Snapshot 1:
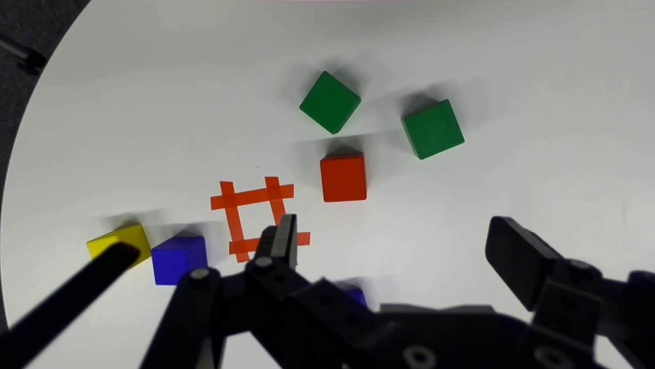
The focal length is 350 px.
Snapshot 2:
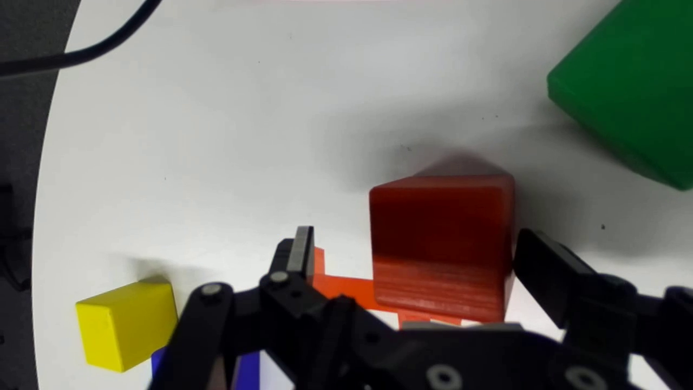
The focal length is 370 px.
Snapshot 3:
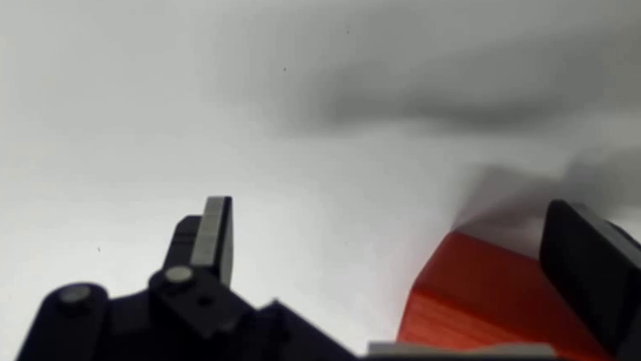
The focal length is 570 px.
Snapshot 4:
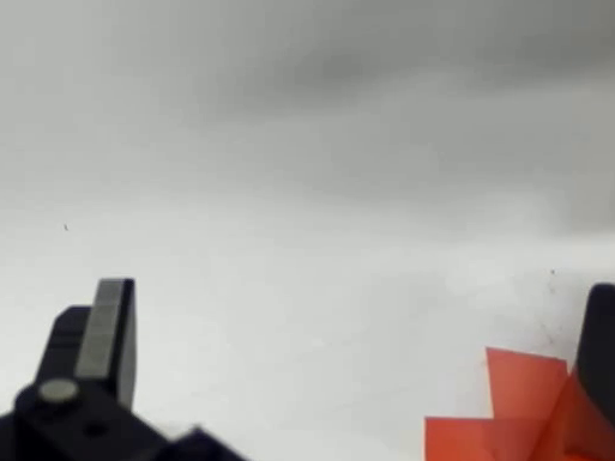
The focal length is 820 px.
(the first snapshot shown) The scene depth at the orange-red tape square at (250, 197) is 47.0 centimeters.
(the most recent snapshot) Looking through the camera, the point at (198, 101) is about 22.9 centimeters away.
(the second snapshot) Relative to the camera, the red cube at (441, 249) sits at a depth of 14.3 centimeters.
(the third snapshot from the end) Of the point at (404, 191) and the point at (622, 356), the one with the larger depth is the point at (404, 191).
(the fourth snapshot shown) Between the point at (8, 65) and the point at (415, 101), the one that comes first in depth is the point at (415, 101).
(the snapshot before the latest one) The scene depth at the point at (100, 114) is 24.1 centimeters.
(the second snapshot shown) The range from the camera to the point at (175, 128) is 27.7 centimeters.
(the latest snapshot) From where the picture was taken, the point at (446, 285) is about 21.7 centimeters away.
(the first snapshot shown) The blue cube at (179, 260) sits 44.7 centimeters from the camera.
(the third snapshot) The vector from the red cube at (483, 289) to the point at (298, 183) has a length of 7.6 centimeters.
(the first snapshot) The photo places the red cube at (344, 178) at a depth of 39.4 centimeters.
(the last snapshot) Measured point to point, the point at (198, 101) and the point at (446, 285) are 8.4 centimeters apart.
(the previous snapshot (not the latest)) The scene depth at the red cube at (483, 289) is 16.4 centimeters.
